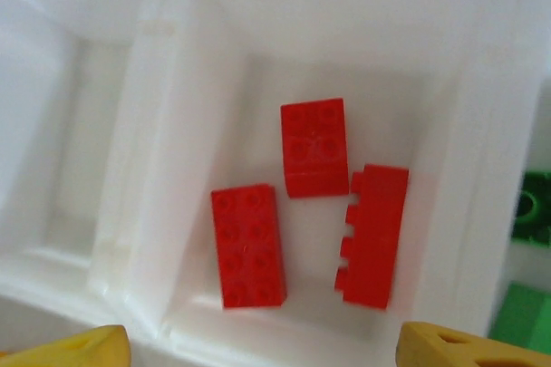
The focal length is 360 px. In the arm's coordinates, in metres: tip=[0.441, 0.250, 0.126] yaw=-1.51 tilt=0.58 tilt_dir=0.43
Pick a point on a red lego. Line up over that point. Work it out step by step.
Red lego: at (312, 126)
Where the gripper would land: (306, 287)
Gap right in the picture: about 0.008 m
Gap up in the picture: about 0.083 m
Picture right, in the arm's axes = (cos(yaw), sin(yaw)) = (cos(-1.51), sin(-1.51)) = (0.061, -0.998)
Picture up, in the arm's axes = (-sin(yaw), cos(yaw)) = (0.998, 0.061)
Move = gap right * picture right + gap up * picture up = 0.008 * (0.061, -0.998) + 0.083 * (0.998, 0.061) = (0.083, -0.003) m
Target = tip + move = (0.441, 0.250) + (0.083, -0.003) = (0.524, 0.247) m
Length of the move = sqrt(0.083^2 + (-0.003)^2) = 0.083 m
Lined up already (within 0.02 m)? 0.083 >= 0.02, so no
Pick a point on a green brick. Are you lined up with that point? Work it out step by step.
Green brick: at (521, 325)
Where the gripper would land: (306, 287)
Gap right in the picture: about 0.096 m
Gap up in the picture: about -0.012 m
Picture right, in the arm's axes = (cos(yaw), sin(yaw)) = (cos(-1.51), sin(-1.51)) = (0.061, -0.998)
Picture up, in the arm's axes = (-sin(yaw), cos(yaw)) = (0.998, 0.061)
Move = gap right * picture right + gap up * picture up = 0.096 * (0.061, -0.998) + (-0.012) * (0.998, 0.061) = (-0.006, -0.097) m
Target = tip + move = (0.441, 0.250) + (-0.006, -0.097) = (0.435, 0.153) m
Length of the move = sqrt((-0.006)^2 + (-0.097)^2) = 0.097 m
Lined up (within 0.02 m)? 0.097 >= 0.02, so no
